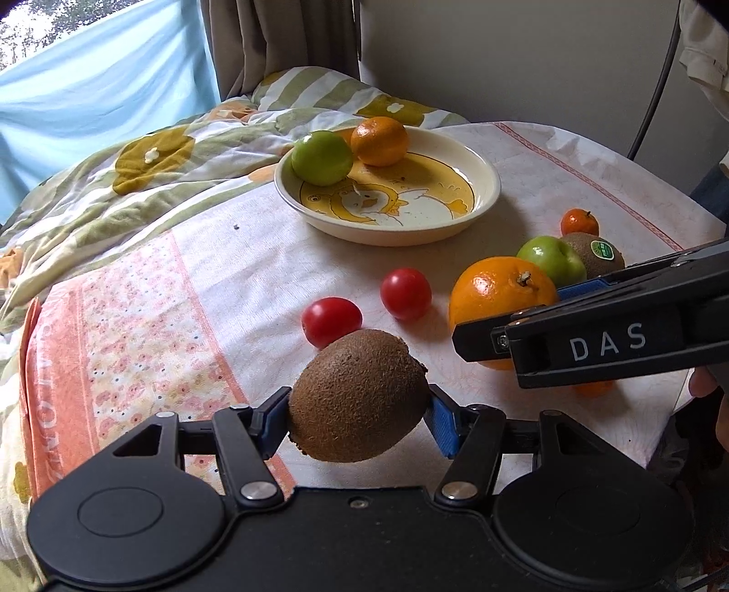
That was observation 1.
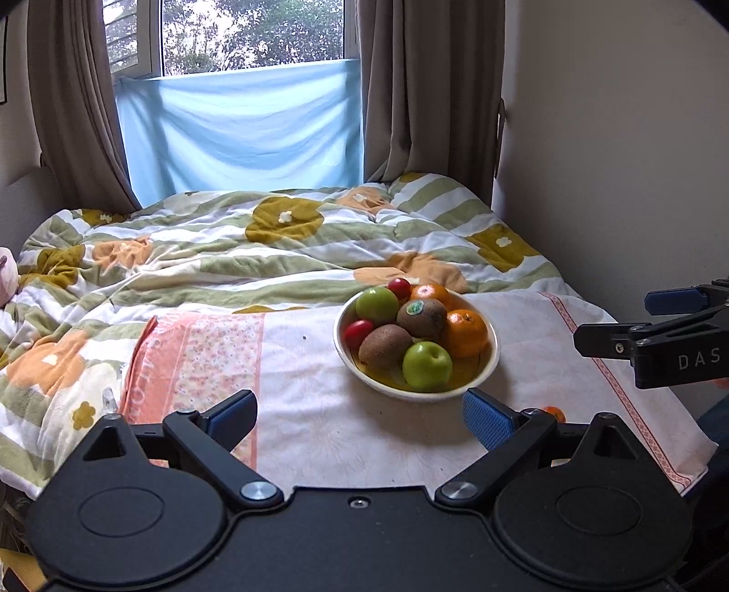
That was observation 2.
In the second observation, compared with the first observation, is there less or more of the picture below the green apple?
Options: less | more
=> less
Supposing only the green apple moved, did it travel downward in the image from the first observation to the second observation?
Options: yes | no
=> yes
